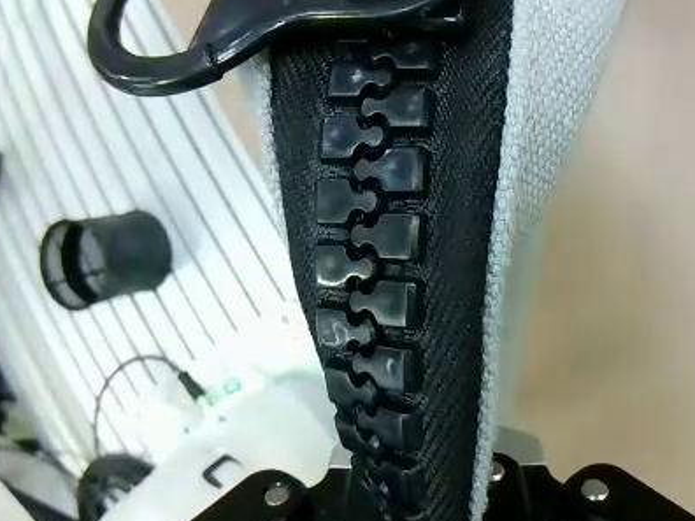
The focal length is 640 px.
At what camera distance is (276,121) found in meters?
0.077

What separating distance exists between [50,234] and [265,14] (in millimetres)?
527

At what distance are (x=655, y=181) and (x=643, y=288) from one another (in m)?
0.060

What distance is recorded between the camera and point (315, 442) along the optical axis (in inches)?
19.82

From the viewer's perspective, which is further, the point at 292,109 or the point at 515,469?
the point at 515,469

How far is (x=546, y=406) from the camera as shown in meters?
0.358

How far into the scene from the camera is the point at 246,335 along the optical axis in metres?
0.573

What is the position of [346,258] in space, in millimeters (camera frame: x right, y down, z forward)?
(0, 0, 72)

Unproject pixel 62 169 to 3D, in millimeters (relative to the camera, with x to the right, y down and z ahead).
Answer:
(-308, -95, 637)

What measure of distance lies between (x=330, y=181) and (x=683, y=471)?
35.8 cm

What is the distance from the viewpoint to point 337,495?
9.9 cm

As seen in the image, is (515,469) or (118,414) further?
(118,414)

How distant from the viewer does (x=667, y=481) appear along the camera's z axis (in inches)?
13.30

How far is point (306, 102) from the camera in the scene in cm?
7.5

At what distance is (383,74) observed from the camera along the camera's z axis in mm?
71

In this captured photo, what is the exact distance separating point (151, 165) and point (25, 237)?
205 millimetres

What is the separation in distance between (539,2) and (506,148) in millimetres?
18

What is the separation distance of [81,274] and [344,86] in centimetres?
52.2

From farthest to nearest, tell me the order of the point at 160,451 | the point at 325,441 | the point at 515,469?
the point at 160,451 → the point at 325,441 → the point at 515,469

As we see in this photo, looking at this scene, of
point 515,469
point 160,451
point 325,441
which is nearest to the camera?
point 515,469

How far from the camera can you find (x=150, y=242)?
0.574m

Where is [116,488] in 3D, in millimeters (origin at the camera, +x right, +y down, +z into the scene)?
(-257, 250, 645)
